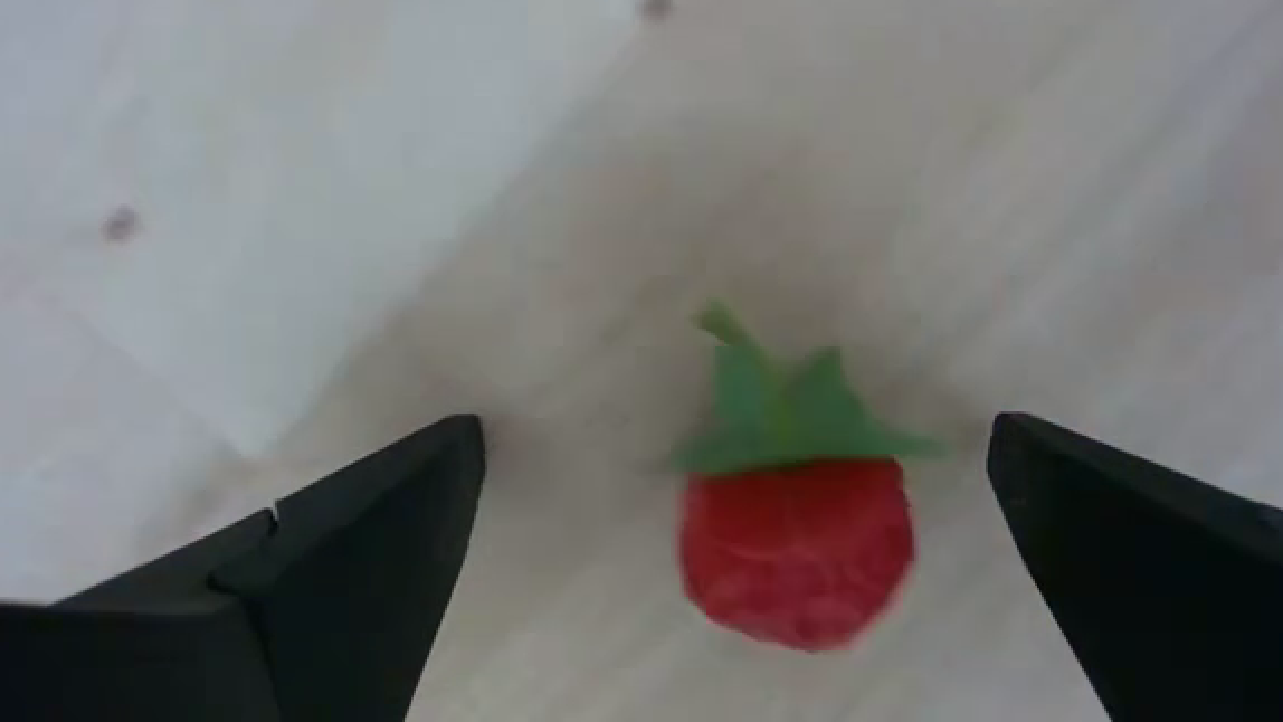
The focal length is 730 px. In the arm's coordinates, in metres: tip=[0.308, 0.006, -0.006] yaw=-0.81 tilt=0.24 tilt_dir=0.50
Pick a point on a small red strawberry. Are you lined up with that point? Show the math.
Small red strawberry: at (799, 539)
Spot straight below the gripper: (743, 452)
Offset right in the picture ≈ 0.004 m
Offset up in the picture ≈ -0.003 m
Picture right, in the arm's axes = (cos(yaw), sin(yaw)) = (cos(-0.81), sin(-0.81)) = (0.689, -0.724)
Picture up, in the arm's axes = (-sin(yaw), cos(yaw)) = (0.724, 0.689)
Move = offset right × picture right + offset up × picture up = 0.004 × (0.689, -0.724) + (-0.003) × (0.724, 0.689) = (0.001, -0.005) m
Goal = tip + move = (0.308, 0.006) + (0.001, -0.005) = (0.309, 0.001) m
Distance to move = √(0.001² + (-0.005)²) = 0.005 m
Lined up (within 0.02 m)? 0.005 < 0.02, so yes
